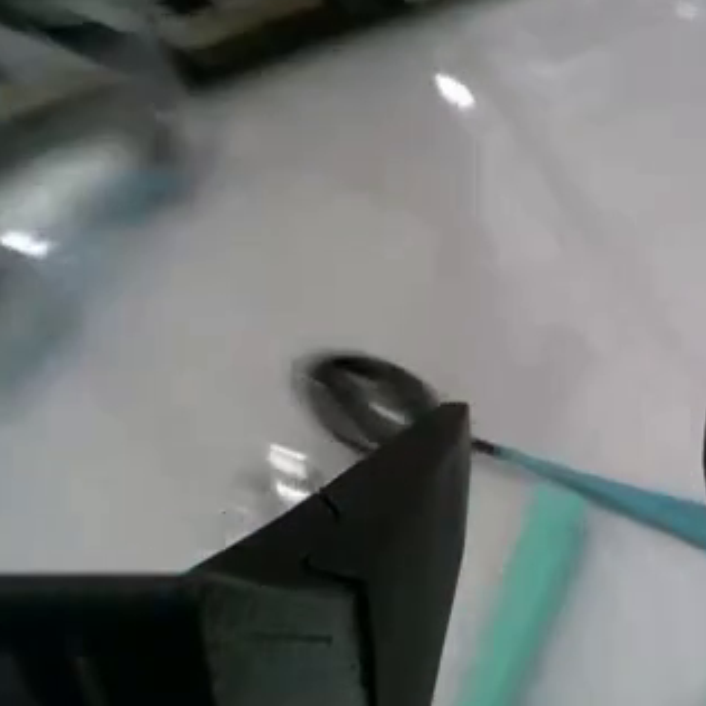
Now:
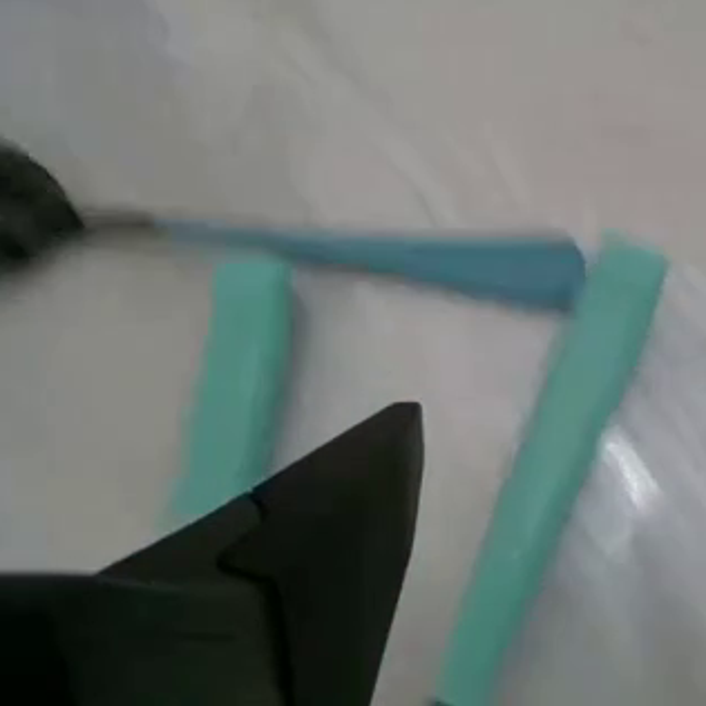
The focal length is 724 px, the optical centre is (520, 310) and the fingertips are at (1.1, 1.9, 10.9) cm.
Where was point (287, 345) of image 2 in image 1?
[568, 559]
